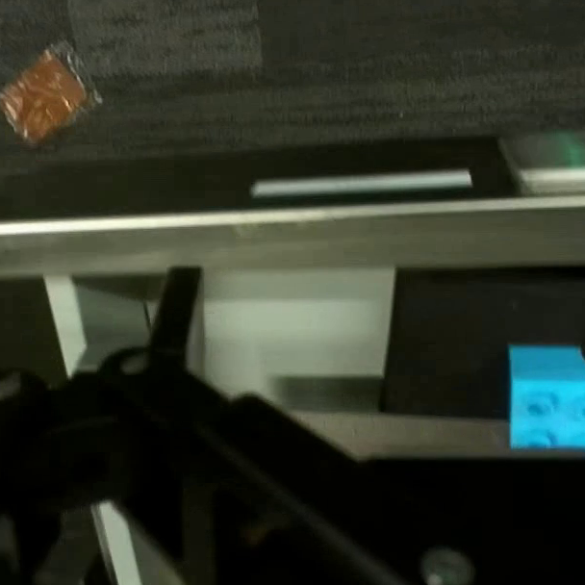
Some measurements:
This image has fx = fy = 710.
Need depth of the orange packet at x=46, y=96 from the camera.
~1.151m
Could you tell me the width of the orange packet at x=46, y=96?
~0.113m
